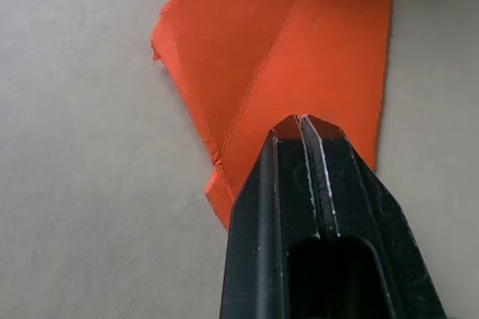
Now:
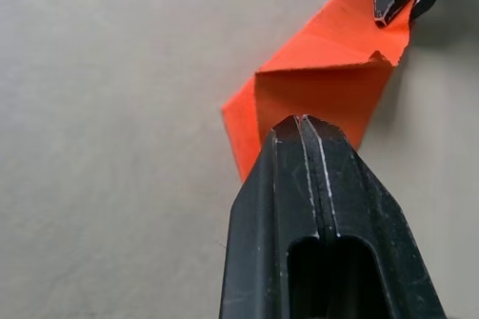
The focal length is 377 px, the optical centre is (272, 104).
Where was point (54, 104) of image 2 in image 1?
[27, 206]
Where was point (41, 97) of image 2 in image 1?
[13, 200]
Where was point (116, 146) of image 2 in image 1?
[93, 243]
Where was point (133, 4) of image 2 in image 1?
[111, 73]
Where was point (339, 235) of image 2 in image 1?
on the gripper
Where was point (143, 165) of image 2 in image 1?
[123, 262]
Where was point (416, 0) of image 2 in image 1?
moved
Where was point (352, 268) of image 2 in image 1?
on the gripper
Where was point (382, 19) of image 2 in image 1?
moved
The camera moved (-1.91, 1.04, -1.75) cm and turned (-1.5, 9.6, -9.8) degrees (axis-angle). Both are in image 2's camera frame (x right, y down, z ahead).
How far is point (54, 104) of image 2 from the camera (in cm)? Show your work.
In image 1: (27, 206)
Lens distortion: small
Without the rotation = (27, 206) rotated by (1.5, -9.6, 9.8) degrees = (-89, 154)
Shift in x = -89 - 54 = -143 px
Pixels from centre = -89 - 272 = -361 px
Depth = (focal length * move right - pixels from centre * move ahead) / shift = (377 * (-1.91) - (-361) * (-1.75)) / (-143) = (-720.07 - 631.75) / (-143) = -1351.82 / (-143) = 9.5 cm
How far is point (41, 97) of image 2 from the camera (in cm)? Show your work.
In image 1: (13, 200)
Lens distortion: small
Without the rotation = (13, 200) rotated by (1.5, -9.6, 9.8) degrees = (-106, 145)
Shift in x = -106 - 41 = -147 px
Pixels from centre = -106 - 272 = -378 px
Depth = (focal length * move right - pixels from centre * move ahead) / shift = (377 * (-1.91) - (-378) * (-1.75)) / (-147) = (-720.07 - 661.5) / (-147) = -1381.57 / (-147) = 9.4 cm
